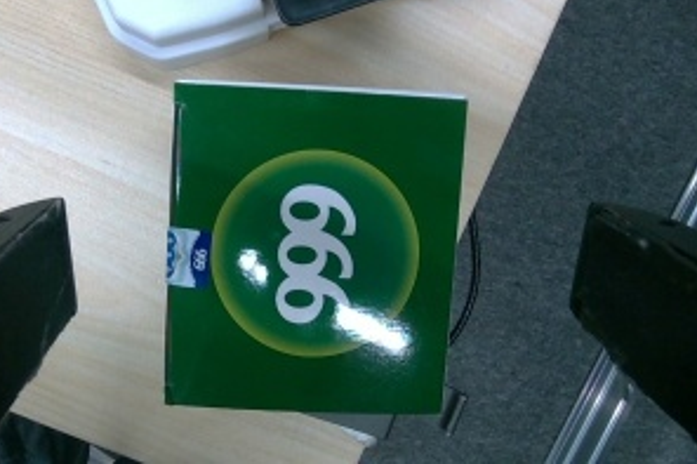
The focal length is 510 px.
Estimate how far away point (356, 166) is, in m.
0.130
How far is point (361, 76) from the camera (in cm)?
20.4
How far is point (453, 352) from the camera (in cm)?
89.0
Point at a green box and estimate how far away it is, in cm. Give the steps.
Pixel: (319, 168)
Opposite edges: (306, 411), (321, 88)
Span in the image = √((321 - 306)² + (411 - 88)²) = 323 px
Real span ≈ 8.4 cm
Distance from the camera = focal length · real span / span in the image = 510 · 8.4 / 323 = 13.3 cm
